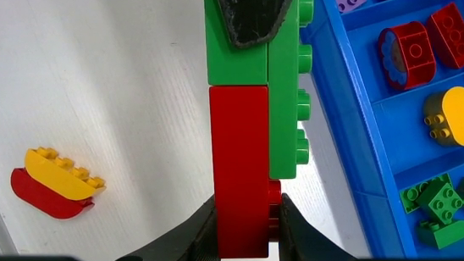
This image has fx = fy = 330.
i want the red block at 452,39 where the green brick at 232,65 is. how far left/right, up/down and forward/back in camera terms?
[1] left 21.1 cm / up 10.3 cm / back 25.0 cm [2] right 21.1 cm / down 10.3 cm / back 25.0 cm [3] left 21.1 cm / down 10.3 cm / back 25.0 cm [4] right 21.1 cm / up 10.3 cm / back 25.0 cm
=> 3
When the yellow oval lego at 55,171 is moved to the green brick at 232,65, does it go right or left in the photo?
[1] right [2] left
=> 1
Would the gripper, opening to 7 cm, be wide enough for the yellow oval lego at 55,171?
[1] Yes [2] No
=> 1
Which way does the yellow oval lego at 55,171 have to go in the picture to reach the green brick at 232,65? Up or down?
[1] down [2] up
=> 2
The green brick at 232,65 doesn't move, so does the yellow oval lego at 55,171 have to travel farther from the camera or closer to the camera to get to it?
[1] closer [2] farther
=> 1
